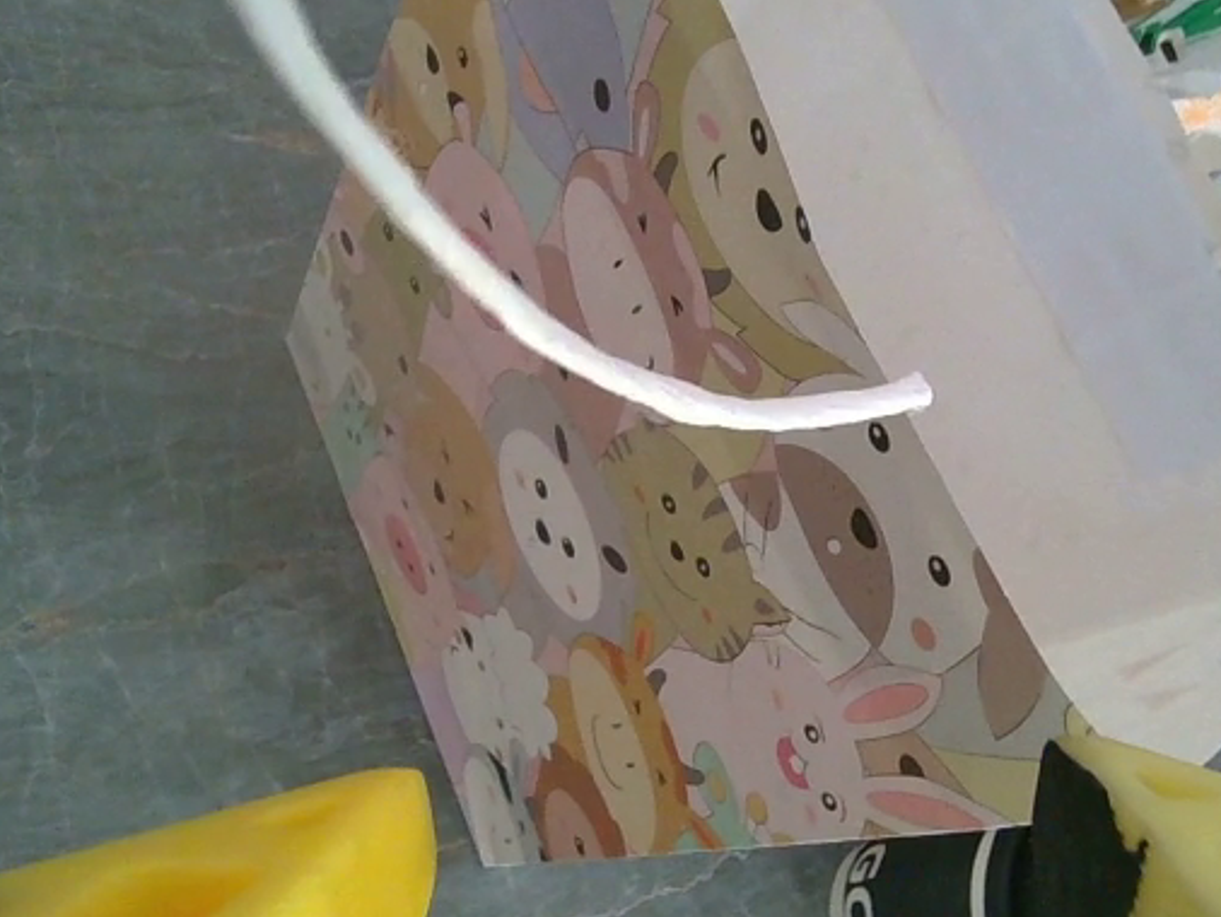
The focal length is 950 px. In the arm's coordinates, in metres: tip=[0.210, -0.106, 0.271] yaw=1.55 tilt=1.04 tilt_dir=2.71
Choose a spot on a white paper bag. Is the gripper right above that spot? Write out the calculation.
White paper bag: at (686, 462)
Spot straight below the gripper: (264, 866)
Offset right in the picture ~ 0.027 m
Offset up in the picture ~ 0.064 m
Picture right, in the arm's axes = (cos(yaw), sin(yaw)) = (cos(1.55), sin(1.55)) = (0.021, 1.000)
Picture up, in the arm's axes = (-sin(yaw), cos(yaw)) = (-1.000, 0.021)
Move = offset right * picture right + offset up * picture up = 0.027 * (0.021, 1.000) + 0.064 * (-1.000, 0.021) = (-0.063, 0.028) m
New position = tip + move = (0.210, -0.106) + (-0.063, 0.028) = (0.147, -0.078) m
Distance to move = sqrt((-0.063)**2 + 0.028**2) = 0.069 m
Lined up (within 0.02 m)? 0.069 >= 0.02, so no
